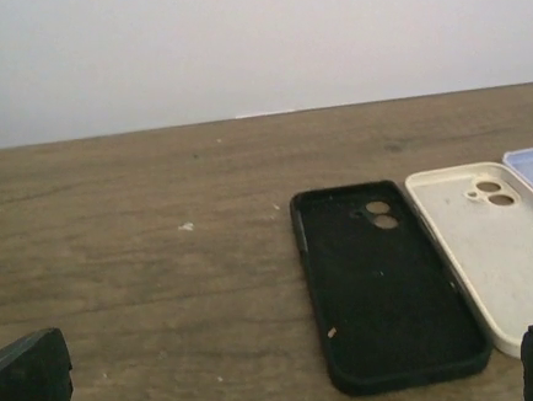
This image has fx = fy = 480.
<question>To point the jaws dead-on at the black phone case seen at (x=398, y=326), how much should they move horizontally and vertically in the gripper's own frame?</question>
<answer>53 millimeters to the right and 93 millimeters down.</answer>
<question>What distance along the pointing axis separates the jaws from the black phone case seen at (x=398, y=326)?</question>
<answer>114 millimeters.</answer>
